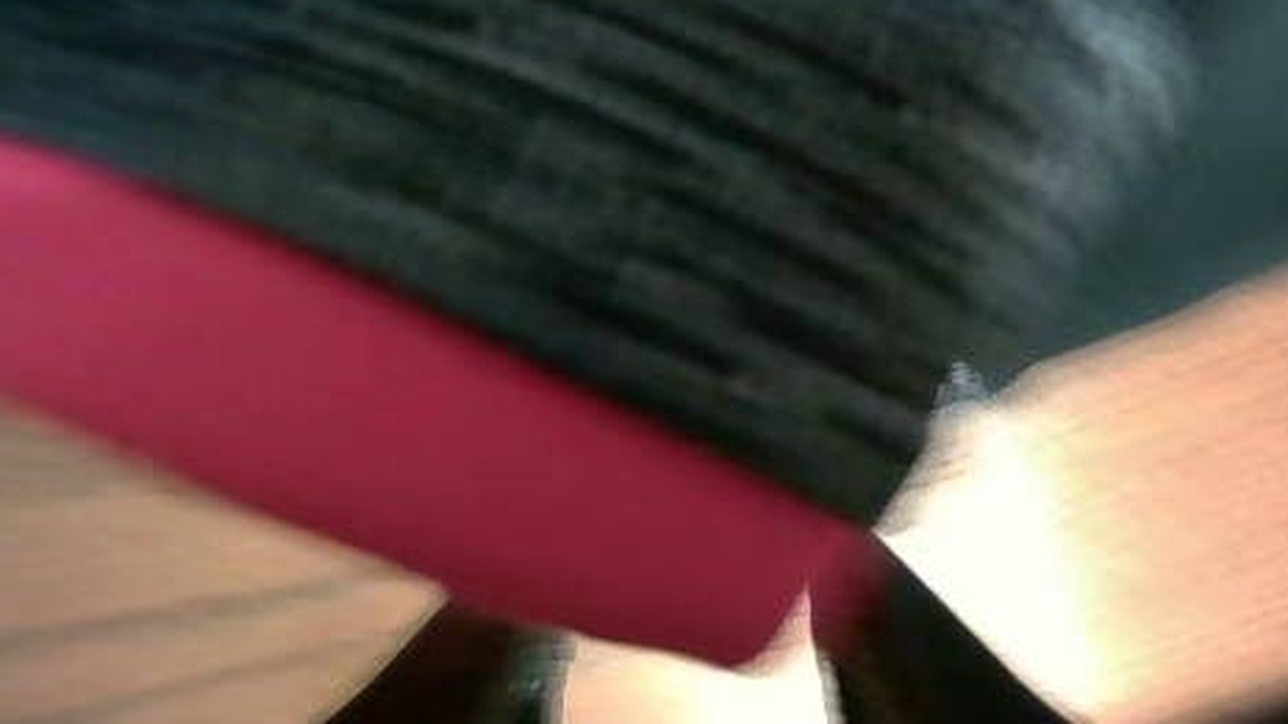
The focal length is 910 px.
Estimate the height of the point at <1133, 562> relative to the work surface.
0.000 m
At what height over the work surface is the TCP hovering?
0.031 m
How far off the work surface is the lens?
0.098 m
